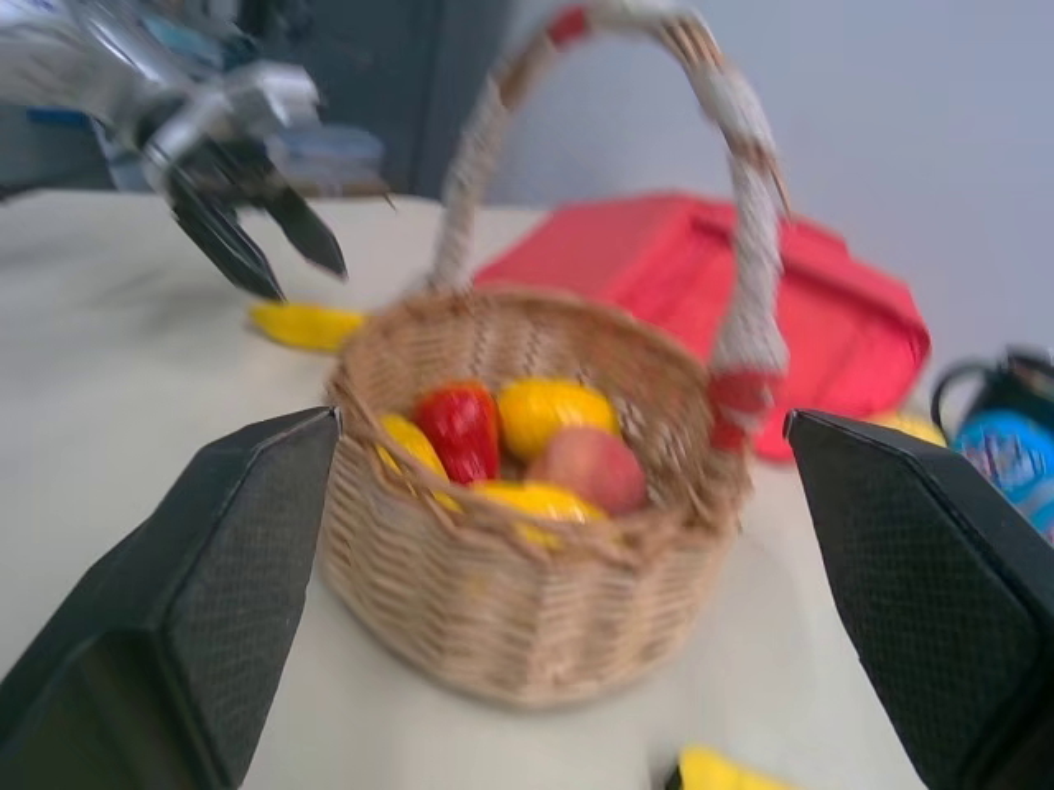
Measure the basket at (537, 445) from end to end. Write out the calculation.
Real size: about 23.3 cm
Edge pixels: (428, 671), (724, 61)
Size in pixels = sqrt((724 - 428)^2 + (671 - 61)^2) = 678 px
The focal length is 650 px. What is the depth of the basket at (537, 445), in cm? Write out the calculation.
Depth = focal length * real size / size in pixels = 650 * 23.3 / 678 = 22.3 cm
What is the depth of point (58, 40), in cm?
33.6
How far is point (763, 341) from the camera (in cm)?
20.6
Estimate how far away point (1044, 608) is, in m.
0.055
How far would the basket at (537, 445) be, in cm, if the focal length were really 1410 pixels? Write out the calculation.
Depth = focal length * real size / size in pixels = 1410 * 23.3 / 678 = 48.5 cm
